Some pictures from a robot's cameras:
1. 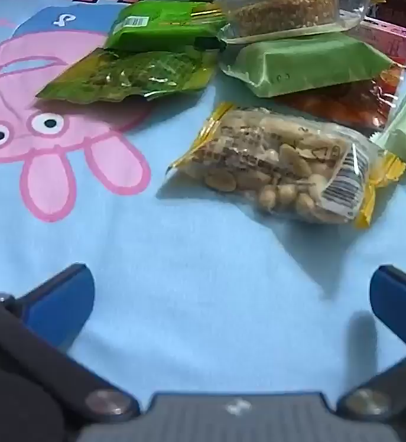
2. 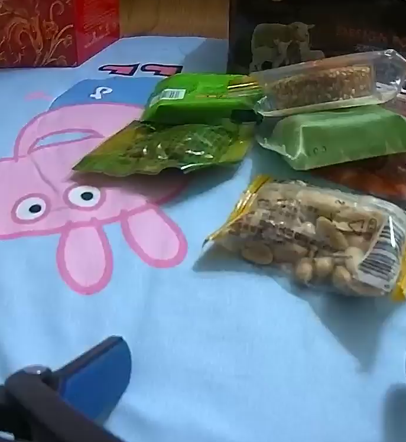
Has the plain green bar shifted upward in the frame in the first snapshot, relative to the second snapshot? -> yes
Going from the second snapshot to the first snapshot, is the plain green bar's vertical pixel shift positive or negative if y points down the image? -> negative
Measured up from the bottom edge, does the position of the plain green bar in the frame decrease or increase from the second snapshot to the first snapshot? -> increase
